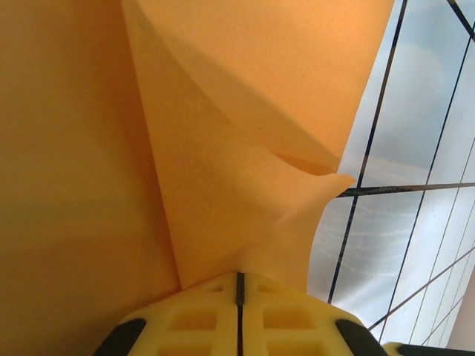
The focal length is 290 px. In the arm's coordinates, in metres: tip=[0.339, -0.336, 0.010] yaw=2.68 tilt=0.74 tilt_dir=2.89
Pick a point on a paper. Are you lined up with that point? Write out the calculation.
Paper: pixel (223, 148)
Going straight down, the gripper lands at: (236, 283)
Error right in the picture ≈ -0.006 m
Error up in the picture ≈ 0.046 m
Picture right, in the arm's axes = (cos(yaw), sin(yaw)) = (cos(2.68), sin(2.68)) = (-0.895, 0.445)
Picture up, in the arm's axes = (-sin(yaw), cos(yaw)) = (-0.445, -0.895)
Move = error right × picture right + error up × picture up = -0.006 × (-0.895, 0.445) + 0.046 × (-0.445, -0.895) = (-0.015, -0.044) m
New position = tip + move = (0.339, -0.336) + (-0.015, -0.044) = (0.324, -0.380) m
Distance to move = √((-0.015)² + (-0.044)²) = 0.046 m
Lined up (within 0.02 m)? 0.046 ≥ 0.02, so no
